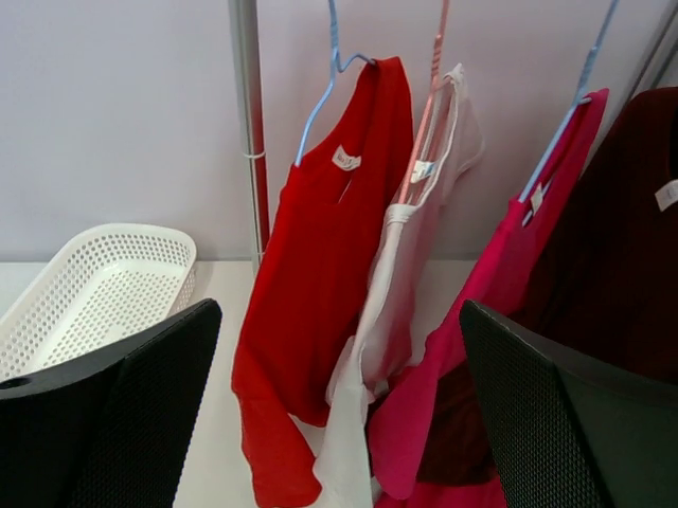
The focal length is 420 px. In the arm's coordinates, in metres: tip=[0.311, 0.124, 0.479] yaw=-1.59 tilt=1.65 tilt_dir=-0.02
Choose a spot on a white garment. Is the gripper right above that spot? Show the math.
White garment: pixel (394, 272)
Where the gripper would land: (353, 482)
Error right in the picture ≈ 0.036 m
Error up in the picture ≈ 0.116 m
Picture right, in the arm's axes = (cos(yaw), sin(yaw)) = (cos(-1.59), sin(-1.59)) = (-0.019, -1.000)
Picture up, in the arm's axes = (-sin(yaw), cos(yaw)) = (1.000, -0.019)
Move = error right × picture right + error up × picture up = 0.036 × (-0.019, -1.000) + 0.116 × (1.000, -0.019) = (0.115, -0.038) m
Target = tip + move = (0.311, 0.124) + (0.115, -0.038) = (0.426, 0.086) m
Distance to move = √(0.115² + (-0.038)²) = 0.121 m
Lined up (within 0.02 m)? 0.121 ≥ 0.02, so no
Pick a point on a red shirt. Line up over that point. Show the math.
Red shirt: pixel (279, 351)
Where the gripper would land: (353, 482)
Error right in the picture ≈ -0.059 m
Error up in the picture ≈ 0.091 m
Picture right, in the arm's axes = (cos(yaw), sin(yaw)) = (cos(-1.59), sin(-1.59)) = (-0.019, -1.000)
Picture up, in the arm's axes = (-sin(yaw), cos(yaw)) = (1.000, -0.019)
Move = error right × picture right + error up × picture up = -0.059 × (-0.019, -1.000) + 0.091 × (1.000, -0.019) = (0.092, 0.057) m
Target = tip + move = (0.311, 0.124) + (0.092, 0.057) = (0.403, 0.181) m
Distance to move = √(0.092² + 0.057²) = 0.108 m
Lined up already (within 0.02 m)? 0.108 ≥ 0.02, so no
